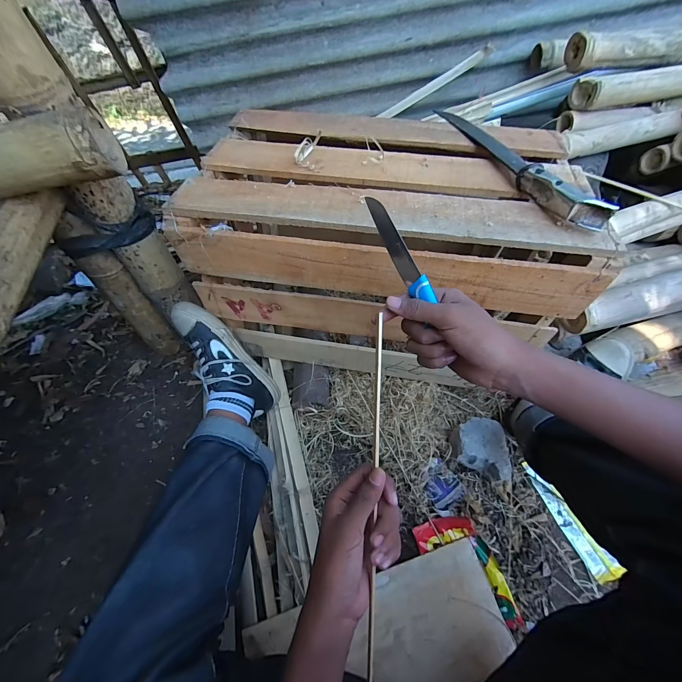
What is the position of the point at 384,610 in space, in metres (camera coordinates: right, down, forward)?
(0.073, 0.452, 0.514)

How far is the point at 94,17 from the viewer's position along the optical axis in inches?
33.58

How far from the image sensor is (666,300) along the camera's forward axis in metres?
0.562

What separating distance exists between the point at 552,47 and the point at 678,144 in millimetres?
452

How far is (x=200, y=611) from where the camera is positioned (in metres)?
0.323

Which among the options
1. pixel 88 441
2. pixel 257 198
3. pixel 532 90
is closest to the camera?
pixel 257 198

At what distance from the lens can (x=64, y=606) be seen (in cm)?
49.5

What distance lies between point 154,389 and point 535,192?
82.8 centimetres

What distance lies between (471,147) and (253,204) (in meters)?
0.372

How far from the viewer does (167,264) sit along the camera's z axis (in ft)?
1.988

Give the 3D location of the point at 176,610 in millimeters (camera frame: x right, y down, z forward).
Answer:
(-169, 277, 315)

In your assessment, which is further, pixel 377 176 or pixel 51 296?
pixel 51 296

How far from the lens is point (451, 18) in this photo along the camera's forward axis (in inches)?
33.43

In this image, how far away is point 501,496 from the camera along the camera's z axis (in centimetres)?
60.6

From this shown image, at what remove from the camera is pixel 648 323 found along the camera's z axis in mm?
651

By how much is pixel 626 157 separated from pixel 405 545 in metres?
1.167

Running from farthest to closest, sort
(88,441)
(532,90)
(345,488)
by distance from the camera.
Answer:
(532,90)
(88,441)
(345,488)

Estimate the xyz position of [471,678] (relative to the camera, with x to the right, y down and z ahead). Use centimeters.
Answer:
(20.0, 51.9, 47.1)

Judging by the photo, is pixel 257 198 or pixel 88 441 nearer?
pixel 257 198

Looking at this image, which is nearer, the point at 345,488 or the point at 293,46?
the point at 345,488

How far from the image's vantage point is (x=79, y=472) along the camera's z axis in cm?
61.5

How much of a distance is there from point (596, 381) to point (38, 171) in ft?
2.032

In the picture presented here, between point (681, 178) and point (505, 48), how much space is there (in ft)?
2.007
